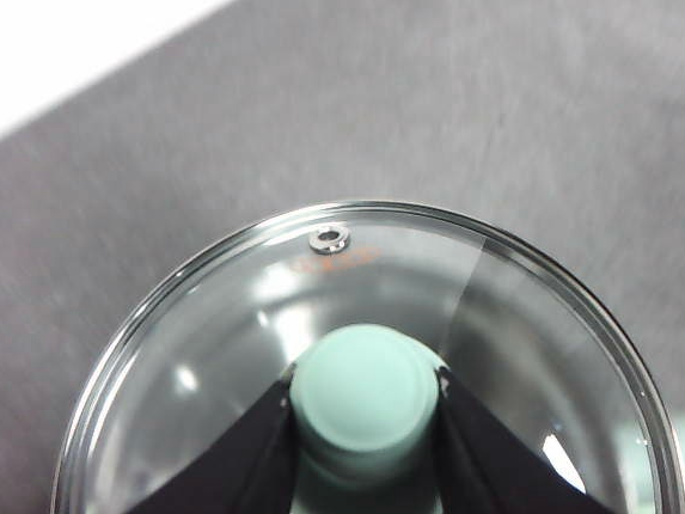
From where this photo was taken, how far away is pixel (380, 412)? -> 10.5 cm
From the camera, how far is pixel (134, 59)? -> 48.5 cm
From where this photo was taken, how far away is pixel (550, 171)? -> 39.9 cm
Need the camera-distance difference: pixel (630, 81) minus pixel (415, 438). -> 34.1 cm
